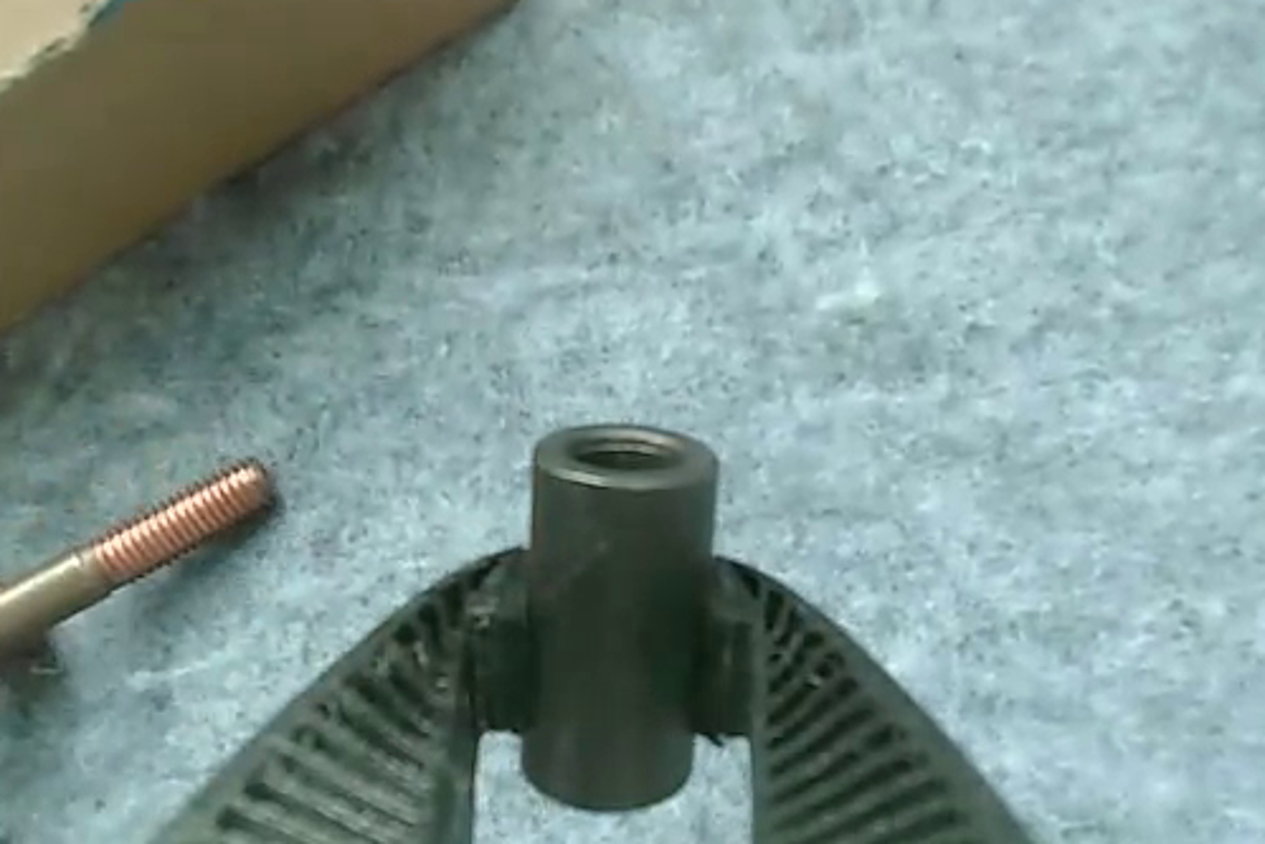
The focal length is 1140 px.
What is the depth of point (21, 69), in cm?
15.5
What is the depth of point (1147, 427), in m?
0.16
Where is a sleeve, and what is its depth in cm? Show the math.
Position in the image: (619, 498)
Endpoints: (608, 812), (626, 427)
Size in pixels = sqrt((626 - 608)^2 + (812 - 427)^2) = 385 px
Real size ≈ 3.9 cm
Depth = focal length * real size / size in pixels = 1140 * 3.9 / 385 = 11.5 cm
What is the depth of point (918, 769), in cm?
9.2
